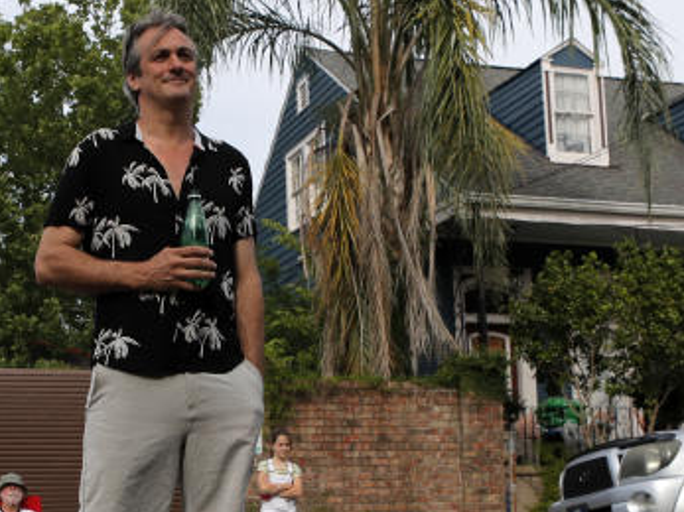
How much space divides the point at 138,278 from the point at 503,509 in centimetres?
1162

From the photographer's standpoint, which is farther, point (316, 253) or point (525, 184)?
point (525, 184)

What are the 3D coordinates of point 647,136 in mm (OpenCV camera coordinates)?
(3493, -1354, 14902)

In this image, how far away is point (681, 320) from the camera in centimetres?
1535

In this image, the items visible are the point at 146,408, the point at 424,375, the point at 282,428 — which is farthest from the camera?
the point at 424,375

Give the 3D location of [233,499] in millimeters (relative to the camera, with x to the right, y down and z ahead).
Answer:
(-279, 625, 3141)

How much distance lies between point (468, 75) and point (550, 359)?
4.32m

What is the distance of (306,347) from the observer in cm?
2002

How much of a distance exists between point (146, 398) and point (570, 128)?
17453 millimetres

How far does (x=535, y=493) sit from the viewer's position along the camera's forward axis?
16.0 metres

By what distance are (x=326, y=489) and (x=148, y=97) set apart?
34.2 feet

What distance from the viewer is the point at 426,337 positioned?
1407cm

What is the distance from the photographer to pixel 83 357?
77.1 ft

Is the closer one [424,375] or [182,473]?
[182,473]

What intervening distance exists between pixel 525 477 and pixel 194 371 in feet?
43.9

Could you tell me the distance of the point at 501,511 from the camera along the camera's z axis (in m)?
14.1

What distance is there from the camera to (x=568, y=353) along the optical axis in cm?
1601

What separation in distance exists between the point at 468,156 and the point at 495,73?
951 centimetres

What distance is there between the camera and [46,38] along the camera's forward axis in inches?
910

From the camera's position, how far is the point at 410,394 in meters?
13.9

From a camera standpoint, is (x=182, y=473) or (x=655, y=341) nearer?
(x=182, y=473)

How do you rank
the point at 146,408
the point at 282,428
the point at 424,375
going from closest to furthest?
the point at 146,408 < the point at 282,428 < the point at 424,375

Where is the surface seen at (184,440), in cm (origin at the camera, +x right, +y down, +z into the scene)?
(-40, 47, 312)
